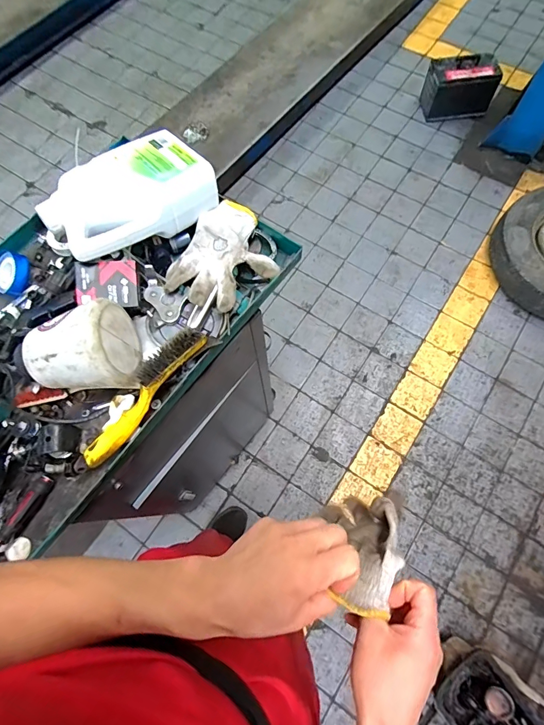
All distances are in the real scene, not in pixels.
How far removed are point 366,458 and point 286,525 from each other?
116.2 centimetres

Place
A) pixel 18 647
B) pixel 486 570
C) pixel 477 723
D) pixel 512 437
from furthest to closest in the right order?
pixel 512 437, pixel 486 570, pixel 477 723, pixel 18 647

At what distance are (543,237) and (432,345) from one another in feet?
2.037

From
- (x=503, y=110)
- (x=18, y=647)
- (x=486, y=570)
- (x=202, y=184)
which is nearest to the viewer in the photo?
(x=18, y=647)

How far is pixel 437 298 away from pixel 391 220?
447 mm

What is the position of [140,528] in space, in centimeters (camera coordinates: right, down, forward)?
(-46.2, 58.3, 137.0)

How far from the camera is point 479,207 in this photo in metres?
1.829

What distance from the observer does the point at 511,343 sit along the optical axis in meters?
1.597

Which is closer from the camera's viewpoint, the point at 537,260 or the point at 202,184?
the point at 202,184

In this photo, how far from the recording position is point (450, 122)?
199.2 cm

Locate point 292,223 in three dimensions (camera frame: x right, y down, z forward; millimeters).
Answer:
(96, -652, 1835)

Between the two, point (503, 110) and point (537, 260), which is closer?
point (537, 260)

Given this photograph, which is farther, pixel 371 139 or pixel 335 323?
pixel 371 139

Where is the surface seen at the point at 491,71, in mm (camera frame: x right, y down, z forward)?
(1030, -1363, 1832)

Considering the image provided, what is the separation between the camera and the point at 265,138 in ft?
6.194

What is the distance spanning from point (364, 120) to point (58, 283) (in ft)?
6.469

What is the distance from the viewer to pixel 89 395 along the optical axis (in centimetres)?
63.4

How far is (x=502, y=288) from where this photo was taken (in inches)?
64.91

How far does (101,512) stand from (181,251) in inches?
18.14

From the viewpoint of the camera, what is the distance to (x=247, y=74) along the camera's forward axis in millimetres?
1972

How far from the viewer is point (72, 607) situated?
0.321 metres

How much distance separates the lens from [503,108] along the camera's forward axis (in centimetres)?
195.1

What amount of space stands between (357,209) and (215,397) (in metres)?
1.420
